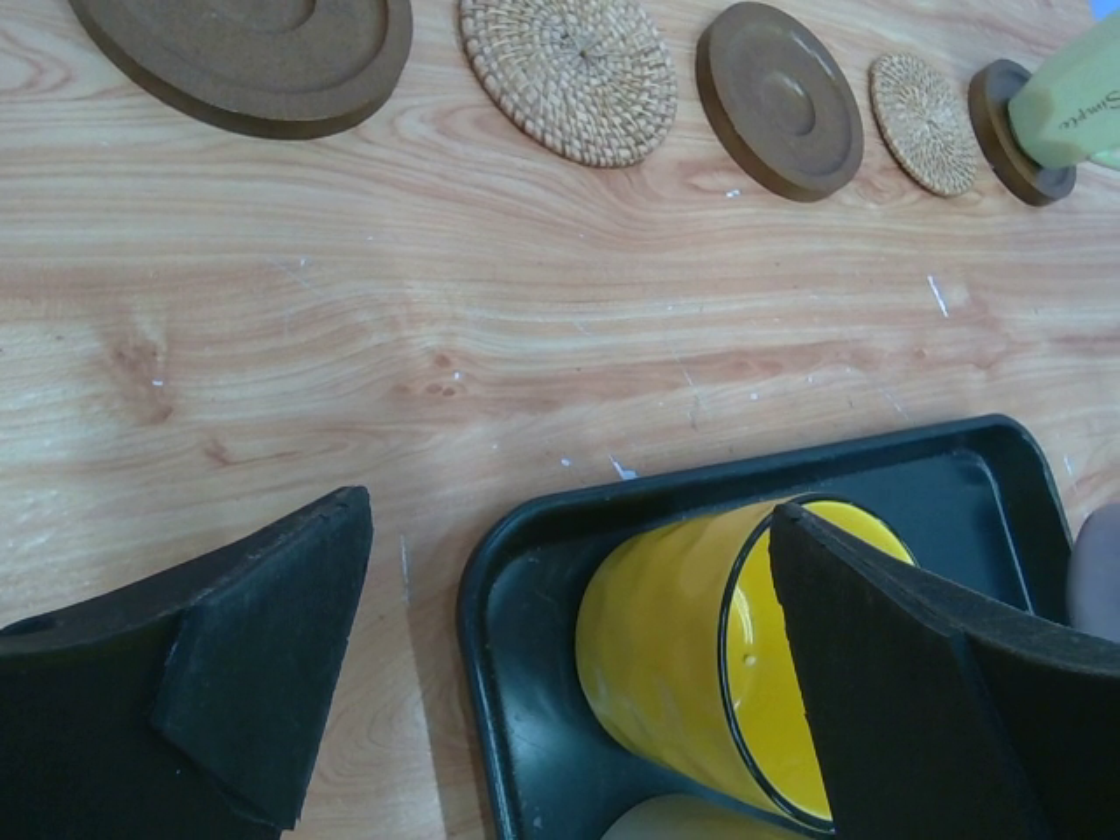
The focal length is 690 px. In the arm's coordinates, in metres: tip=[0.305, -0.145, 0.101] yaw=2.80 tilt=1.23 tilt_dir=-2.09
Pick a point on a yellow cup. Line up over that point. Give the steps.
Yellow cup: pixel (683, 648)
Spot straight below the gripper: (442, 555)
Offset right in the image: about 0.047 m
Offset up in the image: about -0.027 m
Image right, in the arm's axes = (cos(yaw), sin(yaw)) = (cos(2.80), sin(2.80)) = (-0.942, 0.335)
Image up, in the arm's axes = (-sin(yaw), cos(yaw)) = (-0.335, -0.942)
Move = offset right * image right + offset up * image up = 0.047 * (-0.942, 0.335) + (-0.027) * (-0.335, -0.942) = (-0.035, 0.041) m
Target = tip + move = (0.305, -0.145) + (-0.035, 0.041) = (0.270, -0.104) m
Length of the move = sqrt((-0.035)^2 + 0.041^2) = 0.054 m
Lined up before the move (within 0.02 m)? 0.054 >= 0.02, so no
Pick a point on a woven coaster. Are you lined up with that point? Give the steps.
Woven coaster: pixel (581, 74)
Spot straight below the gripper: (442, 555)
Offset right in the image: about 0.039 m
Offset up in the image: about 0.209 m
Image right, in the arm's axes = (cos(yaw), sin(yaw)) = (cos(2.80), sin(2.80)) = (-0.942, 0.335)
Image up, in the arm's axes = (-sin(yaw), cos(yaw)) = (-0.335, -0.942)
Move = offset right * image right + offset up * image up = 0.039 * (-0.942, 0.335) + 0.209 * (-0.335, -0.942) = (-0.107, -0.184) m
Target = tip + move = (0.305, -0.145) + (-0.107, -0.184) = (0.198, -0.329) m
Length of the move = sqrt((-0.107)^2 + (-0.184)^2) = 0.213 m
Lined up (within 0.02 m)? 0.213 >= 0.02, so no
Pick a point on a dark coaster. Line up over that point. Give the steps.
Dark coaster: pixel (282, 69)
Spot straight below the gripper: (442, 555)
Offset right in the image: about -0.075 m
Offset up in the image: about 0.155 m
Image right, in the arm's axes = (cos(yaw), sin(yaw)) = (cos(2.80), sin(2.80)) = (-0.942, 0.335)
Image up, in the arm's axes = (-sin(yaw), cos(yaw)) = (-0.335, -0.942)
Move = offset right * image right + offset up * image up = -0.075 * (-0.942, 0.335) + 0.155 * (-0.335, -0.942) = (0.019, -0.171) m
Target = tip + move = (0.305, -0.145) + (0.019, -0.171) = (0.324, -0.316) m
Length of the move = sqrt(0.019^2 + (-0.171)^2) = 0.172 m
Lined up before the move (within 0.02 m)? 0.172 >= 0.02, so no
